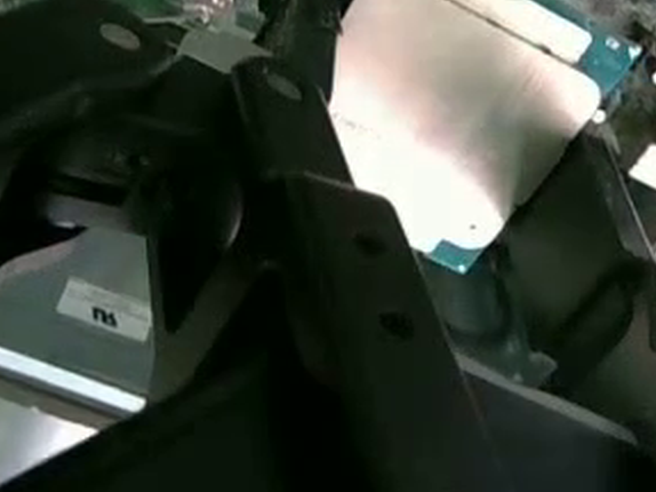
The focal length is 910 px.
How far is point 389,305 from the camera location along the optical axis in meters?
0.082

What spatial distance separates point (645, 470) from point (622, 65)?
2.94 inches

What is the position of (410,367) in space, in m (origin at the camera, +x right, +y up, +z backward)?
(0.007, -0.010, -0.077)

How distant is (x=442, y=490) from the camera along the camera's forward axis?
6.7cm

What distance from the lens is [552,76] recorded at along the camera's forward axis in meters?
0.142

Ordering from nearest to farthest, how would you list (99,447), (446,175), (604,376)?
(99,447), (604,376), (446,175)

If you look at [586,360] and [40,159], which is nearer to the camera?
[40,159]

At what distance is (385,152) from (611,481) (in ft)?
0.257

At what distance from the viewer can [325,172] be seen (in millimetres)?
100

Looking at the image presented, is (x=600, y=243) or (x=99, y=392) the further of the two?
(x=99, y=392)

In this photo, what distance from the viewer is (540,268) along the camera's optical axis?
0.148m

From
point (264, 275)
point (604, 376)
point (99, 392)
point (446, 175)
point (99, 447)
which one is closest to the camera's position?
point (99, 447)

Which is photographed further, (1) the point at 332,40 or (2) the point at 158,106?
(1) the point at 332,40

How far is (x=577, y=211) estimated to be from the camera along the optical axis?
5.64 inches

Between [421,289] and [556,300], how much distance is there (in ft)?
0.194

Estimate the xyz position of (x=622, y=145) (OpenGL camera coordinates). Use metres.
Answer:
(0.123, 0.042, -0.369)

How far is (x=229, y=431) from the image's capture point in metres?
0.075

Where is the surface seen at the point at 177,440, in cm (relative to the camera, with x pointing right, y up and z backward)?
(-1.2, -1.5, -7.2)

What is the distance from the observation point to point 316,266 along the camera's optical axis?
8.3 cm

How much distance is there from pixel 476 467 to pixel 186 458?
0.073 feet

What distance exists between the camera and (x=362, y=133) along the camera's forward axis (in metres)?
0.151

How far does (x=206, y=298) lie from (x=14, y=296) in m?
0.209

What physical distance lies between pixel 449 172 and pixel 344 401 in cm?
8.9
